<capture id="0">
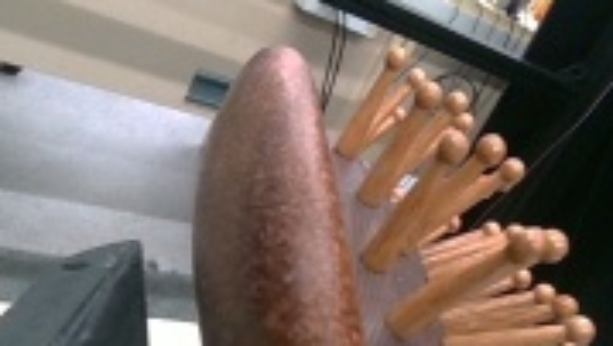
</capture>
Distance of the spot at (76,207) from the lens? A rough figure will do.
1.6 meters.
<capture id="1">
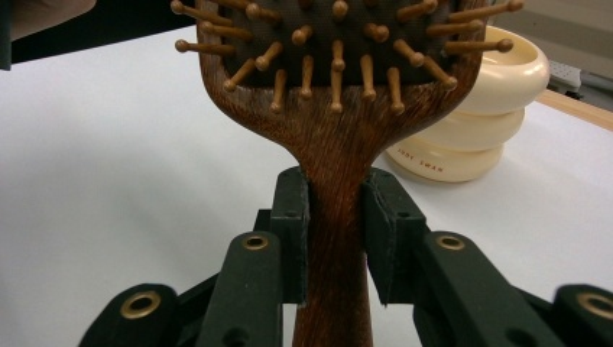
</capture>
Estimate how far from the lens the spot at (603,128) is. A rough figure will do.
0.4 meters.
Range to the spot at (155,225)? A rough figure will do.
0.2 meters.
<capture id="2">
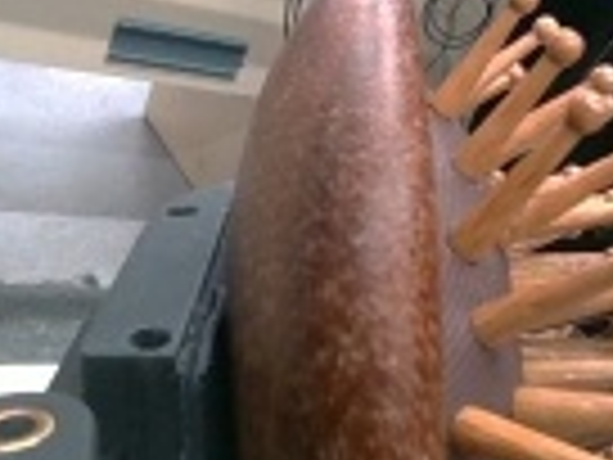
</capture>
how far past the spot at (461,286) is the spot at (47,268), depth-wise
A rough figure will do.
1.4 meters.
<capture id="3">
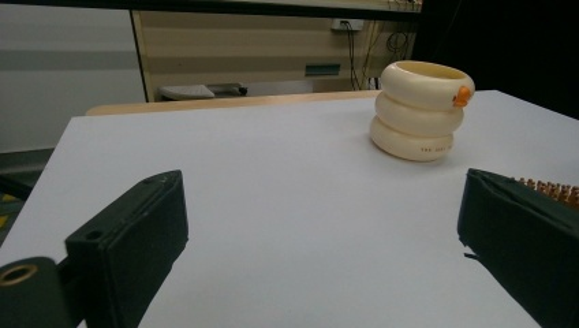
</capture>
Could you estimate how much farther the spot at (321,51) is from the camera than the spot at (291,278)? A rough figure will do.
1.4 meters.
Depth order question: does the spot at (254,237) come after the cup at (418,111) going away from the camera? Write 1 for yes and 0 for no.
0
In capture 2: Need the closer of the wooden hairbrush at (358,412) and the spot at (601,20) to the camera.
The wooden hairbrush at (358,412).
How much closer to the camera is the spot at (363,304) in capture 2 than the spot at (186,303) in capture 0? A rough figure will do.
1.4 meters.
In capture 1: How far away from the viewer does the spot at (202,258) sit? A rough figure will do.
0.2 meters.
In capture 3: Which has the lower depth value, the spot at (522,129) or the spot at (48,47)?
The spot at (522,129).
